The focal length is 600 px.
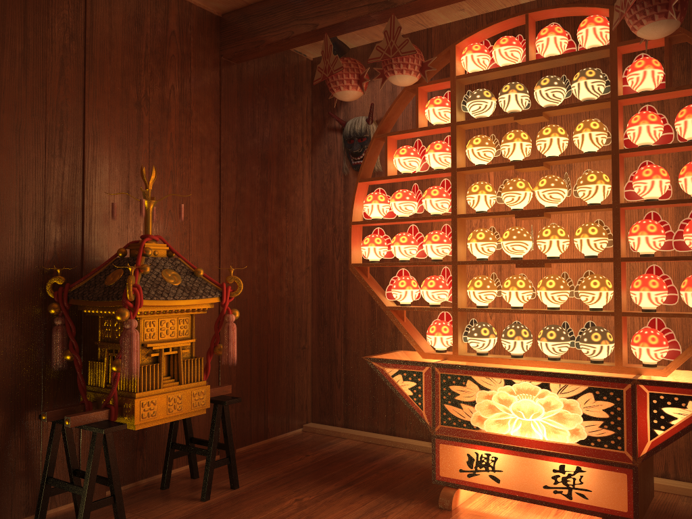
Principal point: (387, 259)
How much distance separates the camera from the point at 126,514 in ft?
8.38

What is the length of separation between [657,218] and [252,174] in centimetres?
229

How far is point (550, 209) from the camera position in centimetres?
258

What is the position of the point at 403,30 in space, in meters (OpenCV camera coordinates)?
(0.09, -1.41, 3.68)

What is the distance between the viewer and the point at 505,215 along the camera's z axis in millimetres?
2693

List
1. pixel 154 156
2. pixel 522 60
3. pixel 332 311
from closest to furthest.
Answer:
pixel 522 60, pixel 154 156, pixel 332 311

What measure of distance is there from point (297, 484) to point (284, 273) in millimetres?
1401

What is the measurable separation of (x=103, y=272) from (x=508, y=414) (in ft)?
6.05

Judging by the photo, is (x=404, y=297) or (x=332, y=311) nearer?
(x=404, y=297)

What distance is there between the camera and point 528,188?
2.66m

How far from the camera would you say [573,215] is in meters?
3.15

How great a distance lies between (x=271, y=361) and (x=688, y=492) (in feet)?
7.78

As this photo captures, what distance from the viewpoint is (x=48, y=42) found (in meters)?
2.61

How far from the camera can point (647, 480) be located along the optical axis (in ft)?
7.87

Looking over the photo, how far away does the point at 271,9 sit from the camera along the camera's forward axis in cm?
324

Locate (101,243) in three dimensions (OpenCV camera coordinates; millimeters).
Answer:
(-1338, -74, 2793)

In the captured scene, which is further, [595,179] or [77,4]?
[77,4]

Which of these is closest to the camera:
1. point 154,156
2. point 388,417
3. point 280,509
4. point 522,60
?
point 280,509

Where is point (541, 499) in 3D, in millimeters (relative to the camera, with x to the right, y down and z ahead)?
(628, 981, 2439)

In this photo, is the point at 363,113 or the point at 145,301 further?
the point at 363,113

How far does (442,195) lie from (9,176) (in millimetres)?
1874

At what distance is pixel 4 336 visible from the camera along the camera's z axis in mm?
2438

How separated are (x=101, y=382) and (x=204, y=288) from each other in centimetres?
58
